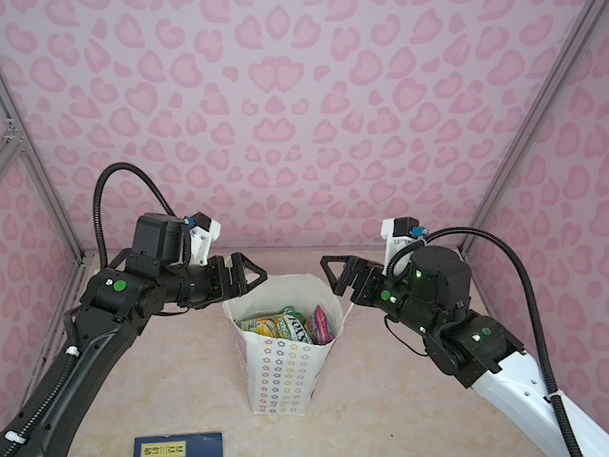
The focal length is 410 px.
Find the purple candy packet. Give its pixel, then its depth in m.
(318, 331), 0.795 m
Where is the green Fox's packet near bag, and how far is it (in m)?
(280, 324), 0.843 m
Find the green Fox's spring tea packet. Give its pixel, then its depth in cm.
(291, 323), 84.2 cm
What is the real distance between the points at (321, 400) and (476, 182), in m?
0.723
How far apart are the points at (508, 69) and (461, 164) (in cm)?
23.5
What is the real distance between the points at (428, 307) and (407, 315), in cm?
3.1
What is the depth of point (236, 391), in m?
0.941
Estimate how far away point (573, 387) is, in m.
0.885
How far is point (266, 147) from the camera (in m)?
1.011
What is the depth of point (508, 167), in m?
1.036
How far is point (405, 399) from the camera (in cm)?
93.5
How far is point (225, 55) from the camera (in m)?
0.862
